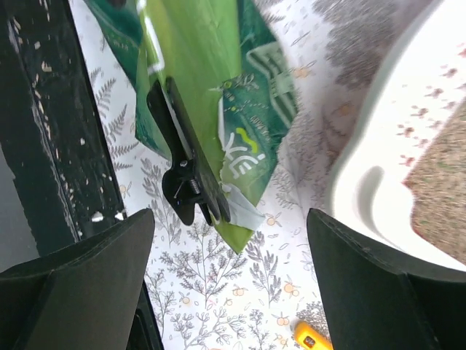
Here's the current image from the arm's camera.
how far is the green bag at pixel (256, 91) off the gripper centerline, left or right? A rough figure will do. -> Right by 2 centimeters
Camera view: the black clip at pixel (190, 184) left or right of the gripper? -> Left
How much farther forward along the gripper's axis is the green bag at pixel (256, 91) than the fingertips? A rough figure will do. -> About 11 centimeters
